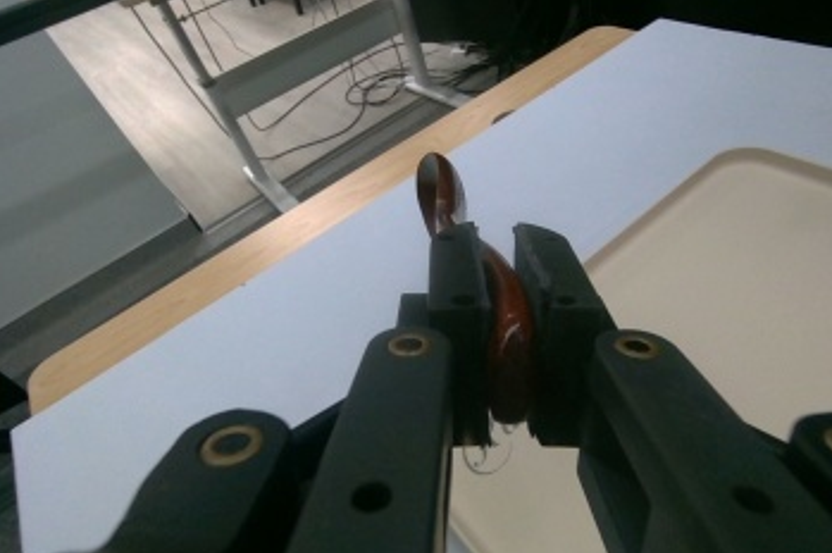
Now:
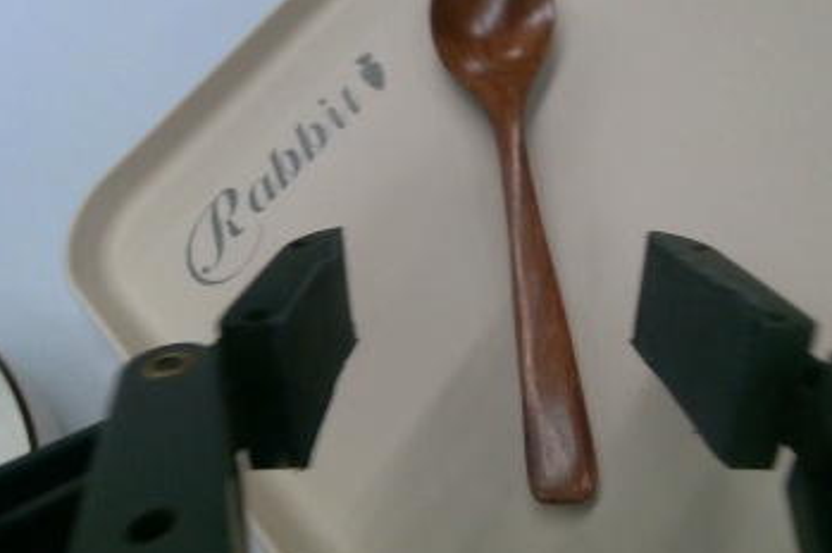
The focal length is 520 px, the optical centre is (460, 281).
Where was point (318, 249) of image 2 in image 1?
on the gripper
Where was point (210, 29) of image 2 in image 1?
hidden
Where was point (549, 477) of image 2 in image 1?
out of view
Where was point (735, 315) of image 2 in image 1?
on the gripper
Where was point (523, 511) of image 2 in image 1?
out of view
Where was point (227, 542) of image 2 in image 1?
on the gripper
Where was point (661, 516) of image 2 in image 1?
out of view
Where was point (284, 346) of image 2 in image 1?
on the gripper
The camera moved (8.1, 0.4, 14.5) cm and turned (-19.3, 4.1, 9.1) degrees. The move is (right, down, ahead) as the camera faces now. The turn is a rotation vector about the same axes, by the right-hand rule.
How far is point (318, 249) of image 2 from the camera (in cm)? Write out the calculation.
Match in image 1: it moves with the camera, so can't triangulate
Estimated depth ≈ 9.4 cm
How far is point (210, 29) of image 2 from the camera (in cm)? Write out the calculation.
Match in image 1: hidden, so can't triangulate
Estimated depth ≈ 22.8 cm
